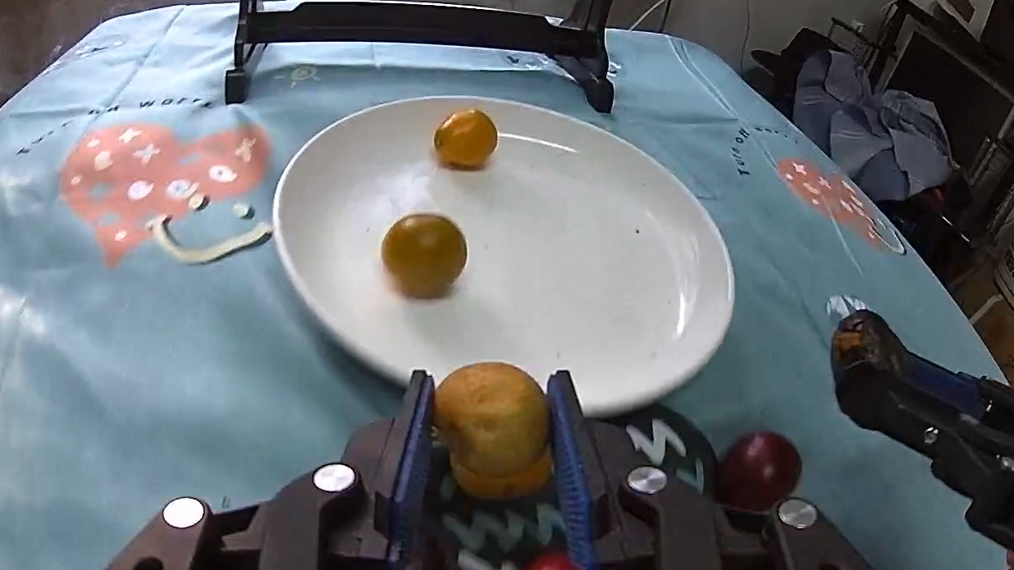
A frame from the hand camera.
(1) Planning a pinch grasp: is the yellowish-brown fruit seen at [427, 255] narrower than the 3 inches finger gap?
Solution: yes
